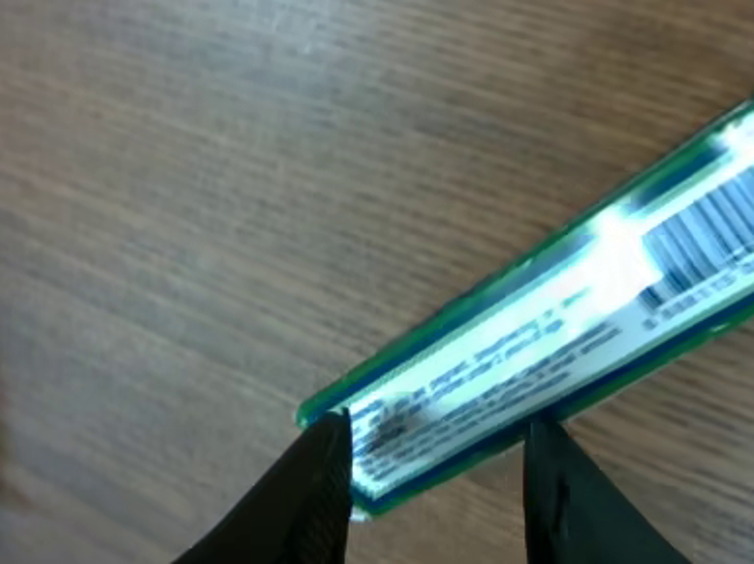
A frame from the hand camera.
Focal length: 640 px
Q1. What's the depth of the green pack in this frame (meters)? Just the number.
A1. 0.084

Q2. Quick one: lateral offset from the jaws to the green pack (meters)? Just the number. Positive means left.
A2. -0.024

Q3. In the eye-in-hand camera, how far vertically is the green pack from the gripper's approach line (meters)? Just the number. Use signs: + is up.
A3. 0.027

